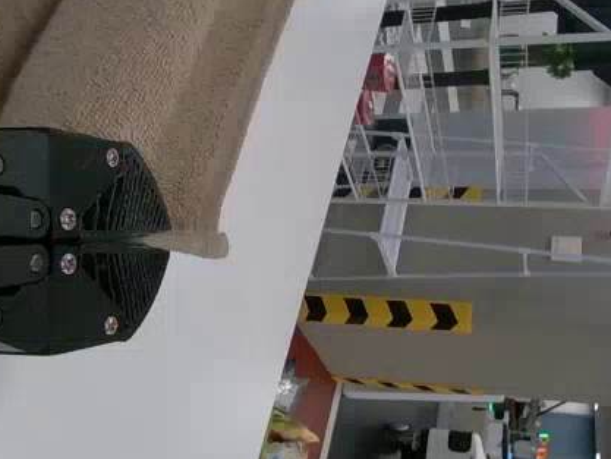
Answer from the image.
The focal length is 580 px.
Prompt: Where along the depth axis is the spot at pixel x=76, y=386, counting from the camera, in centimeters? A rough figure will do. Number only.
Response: 34

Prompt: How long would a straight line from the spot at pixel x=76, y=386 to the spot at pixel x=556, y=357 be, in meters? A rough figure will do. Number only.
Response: 2.35

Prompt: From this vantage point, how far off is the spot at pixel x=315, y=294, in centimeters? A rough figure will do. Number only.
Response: 255

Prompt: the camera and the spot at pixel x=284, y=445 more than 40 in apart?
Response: Yes

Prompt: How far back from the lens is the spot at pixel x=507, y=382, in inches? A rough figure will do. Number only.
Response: 104

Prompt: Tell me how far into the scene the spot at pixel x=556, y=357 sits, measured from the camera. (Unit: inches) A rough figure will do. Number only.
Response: 91

